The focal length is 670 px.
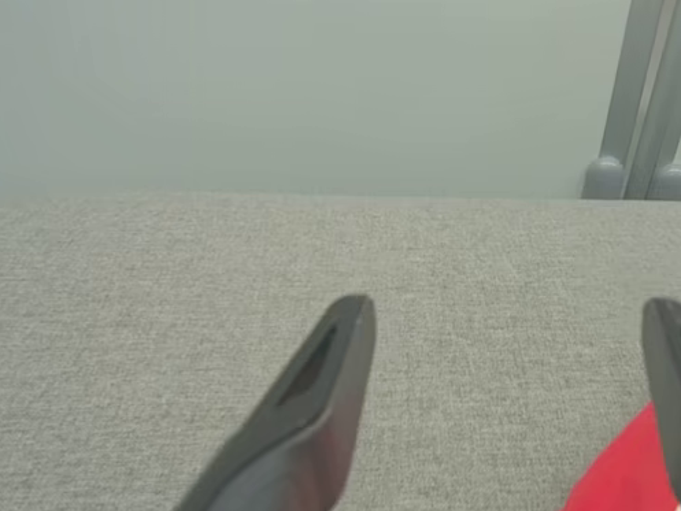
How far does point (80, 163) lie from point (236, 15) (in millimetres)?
213

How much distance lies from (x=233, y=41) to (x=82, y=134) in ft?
0.555

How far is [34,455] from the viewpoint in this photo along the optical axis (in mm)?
225

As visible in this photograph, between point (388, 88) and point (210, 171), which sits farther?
point (210, 171)

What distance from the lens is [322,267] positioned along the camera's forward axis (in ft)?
0.968

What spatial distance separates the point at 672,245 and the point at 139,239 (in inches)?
9.86

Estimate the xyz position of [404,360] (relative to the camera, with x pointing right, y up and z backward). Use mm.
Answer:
(24, -38, -243)

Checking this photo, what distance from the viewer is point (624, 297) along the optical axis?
266 mm

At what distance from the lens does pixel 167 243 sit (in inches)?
12.65

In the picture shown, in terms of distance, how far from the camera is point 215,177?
0.684 meters

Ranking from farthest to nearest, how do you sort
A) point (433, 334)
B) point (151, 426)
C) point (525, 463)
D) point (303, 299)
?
point (303, 299)
point (433, 334)
point (151, 426)
point (525, 463)

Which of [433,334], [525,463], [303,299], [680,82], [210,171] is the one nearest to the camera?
[525,463]

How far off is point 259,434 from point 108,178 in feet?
2.135

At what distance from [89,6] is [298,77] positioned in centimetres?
17.0

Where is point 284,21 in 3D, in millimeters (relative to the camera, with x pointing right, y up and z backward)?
(-44, 196, -589)

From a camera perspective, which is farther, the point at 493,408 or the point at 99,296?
the point at 99,296

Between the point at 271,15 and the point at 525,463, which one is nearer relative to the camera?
the point at 525,463

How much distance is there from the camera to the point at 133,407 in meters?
0.238

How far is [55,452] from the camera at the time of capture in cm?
22.5

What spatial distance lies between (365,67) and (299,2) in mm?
75

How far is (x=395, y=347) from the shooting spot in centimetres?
24.9

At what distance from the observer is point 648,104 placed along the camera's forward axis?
601mm

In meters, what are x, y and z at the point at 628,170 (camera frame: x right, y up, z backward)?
(0.290, 0.088, -0.640)
